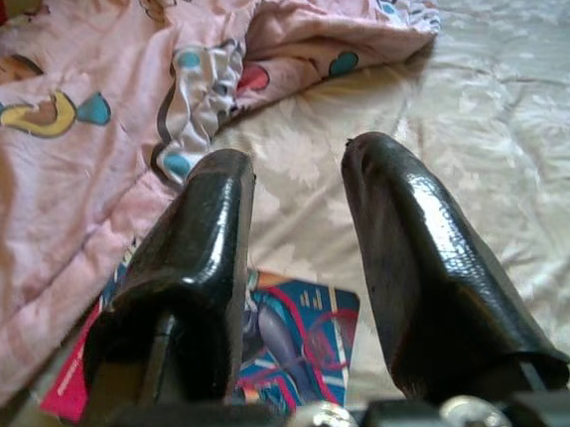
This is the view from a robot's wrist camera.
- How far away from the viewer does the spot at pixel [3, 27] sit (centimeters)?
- 61.5 cm, roughly.
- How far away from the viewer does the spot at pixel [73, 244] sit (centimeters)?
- 36.3 cm, roughly.
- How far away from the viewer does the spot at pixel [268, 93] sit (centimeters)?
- 51.7 cm, roughly.
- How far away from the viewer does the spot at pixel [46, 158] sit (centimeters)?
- 40.2 cm, roughly.
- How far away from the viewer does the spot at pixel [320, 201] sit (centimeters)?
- 43.0 cm, roughly.
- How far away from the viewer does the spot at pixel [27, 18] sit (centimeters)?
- 62.1 cm, roughly.
